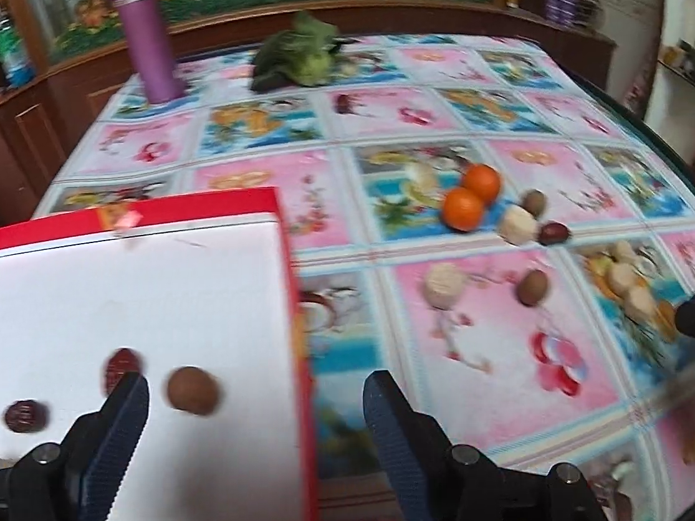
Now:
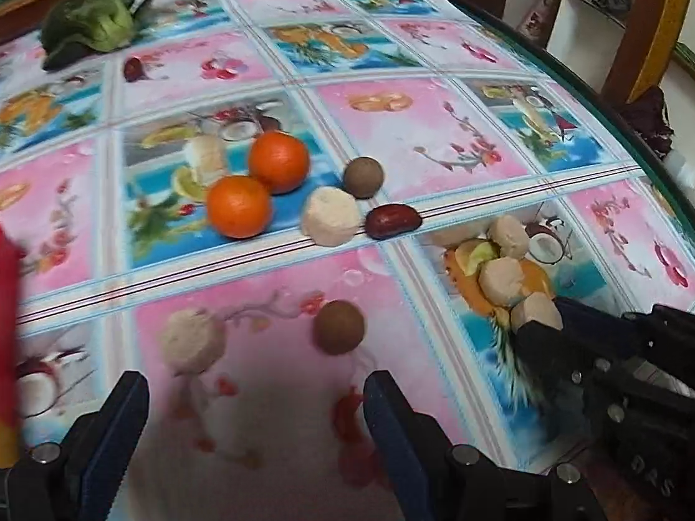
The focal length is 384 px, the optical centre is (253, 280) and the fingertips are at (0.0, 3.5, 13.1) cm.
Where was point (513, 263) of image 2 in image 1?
[630, 270]
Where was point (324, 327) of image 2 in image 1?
[523, 290]
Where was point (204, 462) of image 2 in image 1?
[454, 366]
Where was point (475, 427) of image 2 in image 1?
[613, 365]
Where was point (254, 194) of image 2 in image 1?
[474, 203]
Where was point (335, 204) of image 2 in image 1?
[523, 216]
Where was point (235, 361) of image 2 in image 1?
[468, 305]
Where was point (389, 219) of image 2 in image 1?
[553, 231]
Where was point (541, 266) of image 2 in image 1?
[643, 277]
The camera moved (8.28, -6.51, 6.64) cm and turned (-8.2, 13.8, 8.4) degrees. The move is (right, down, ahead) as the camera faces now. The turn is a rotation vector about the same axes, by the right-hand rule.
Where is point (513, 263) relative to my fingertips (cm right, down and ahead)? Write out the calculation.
In image 1: (630, 270)
Lens distortion: too large to triangulate
Depth ≈ 15.8 cm
Right of the camera ≈ 12.9 cm
Down from the camera ≈ -0.8 cm
From the fingertips = (right, down, depth) - fingertips = (12.9, -0.8, 15.8) - (0.0, 3.5, 13.1) = (12.9, -4.3, 2.7) cm
Between the fingers? no
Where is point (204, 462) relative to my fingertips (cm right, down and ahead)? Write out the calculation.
In image 1: (454, 366)
Lens distortion: noticeable, but triangulation still works here
With the camera's turn undone = (454, 366) rotated by (8.2, -13.8, -8.4) degrees = (351, 284)
Disparity in y = 284 - 462 = -178 px
Pixels from centre = 284 - 280 = 4 px
Depth = (focal length * move down - pixels from centre * move ahead) / disparity = (384 * (-6.51) - 4 * 6.64) / (-178) = (-2499.84 - 26.56) / (-178) = -2526.4 / (-178) = 14.2 cm
Right of the camera ≈ -2.0 cm
Down from the camera ≈ 7.3 cm
From the fingertips = (right, down, depth) - fingertips = (-2.0, 7.3, 14.2) - (0.0, 3.5, 13.1) = (-2.0, 3.8, 1.1) cm
Between the fingers? no
